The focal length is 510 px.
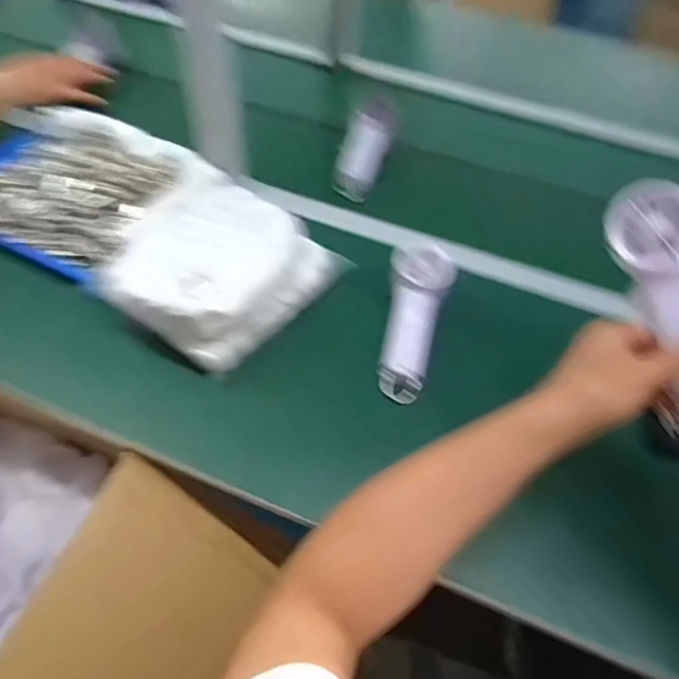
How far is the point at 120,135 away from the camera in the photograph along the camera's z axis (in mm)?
732

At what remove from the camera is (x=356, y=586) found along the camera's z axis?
376 millimetres

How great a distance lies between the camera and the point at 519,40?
145.6cm

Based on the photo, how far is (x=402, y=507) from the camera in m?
0.381

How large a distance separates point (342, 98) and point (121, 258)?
2.066 feet

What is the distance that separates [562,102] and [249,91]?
89.0 centimetres

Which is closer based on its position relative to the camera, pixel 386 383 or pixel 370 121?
pixel 386 383

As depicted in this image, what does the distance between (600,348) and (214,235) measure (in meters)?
0.427

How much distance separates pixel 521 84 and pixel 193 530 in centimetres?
152.4

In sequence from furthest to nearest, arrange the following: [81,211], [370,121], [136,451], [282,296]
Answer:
[370,121] > [81,211] > [282,296] > [136,451]

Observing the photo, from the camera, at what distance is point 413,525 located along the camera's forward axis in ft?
1.241

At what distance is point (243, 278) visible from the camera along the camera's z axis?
55.8 cm

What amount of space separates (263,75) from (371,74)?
8.73 inches

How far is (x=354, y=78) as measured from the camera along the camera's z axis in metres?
1.050

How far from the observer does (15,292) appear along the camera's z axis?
3.344 feet

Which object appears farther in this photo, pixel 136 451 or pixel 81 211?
pixel 81 211

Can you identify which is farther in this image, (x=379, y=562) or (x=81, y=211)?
(x=81, y=211)

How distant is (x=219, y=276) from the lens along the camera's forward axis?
1.824 feet

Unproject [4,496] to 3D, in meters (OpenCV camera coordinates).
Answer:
(-0.429, 0.202, 0.656)

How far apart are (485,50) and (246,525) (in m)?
1.599

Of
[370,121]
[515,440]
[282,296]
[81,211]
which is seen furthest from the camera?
[370,121]

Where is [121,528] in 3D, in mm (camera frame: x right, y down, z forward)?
(-221, 192, 517)

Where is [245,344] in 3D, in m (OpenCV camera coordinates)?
(-0.106, 0.005, 0.576)
